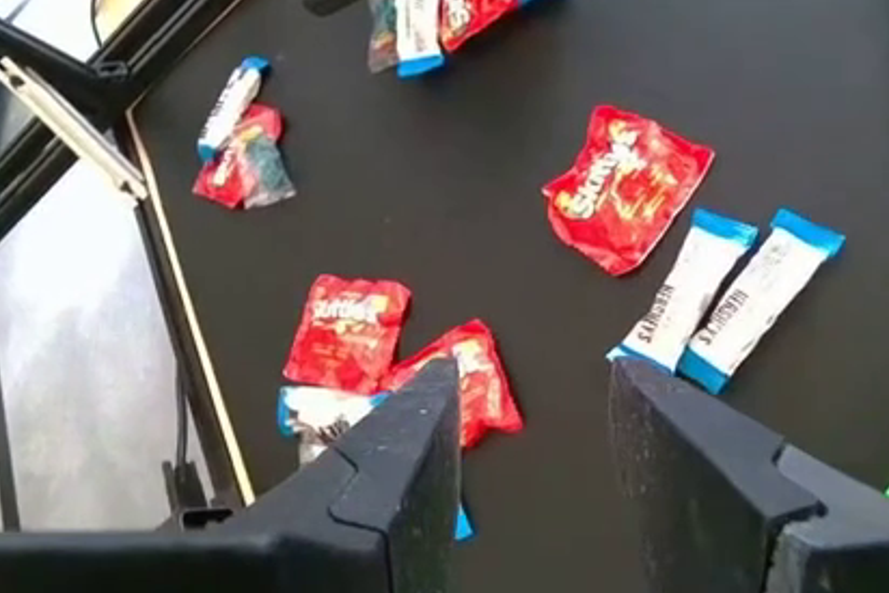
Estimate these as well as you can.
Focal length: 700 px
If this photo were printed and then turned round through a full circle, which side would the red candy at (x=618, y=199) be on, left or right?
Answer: Right
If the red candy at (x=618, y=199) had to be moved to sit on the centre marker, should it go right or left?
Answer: Left
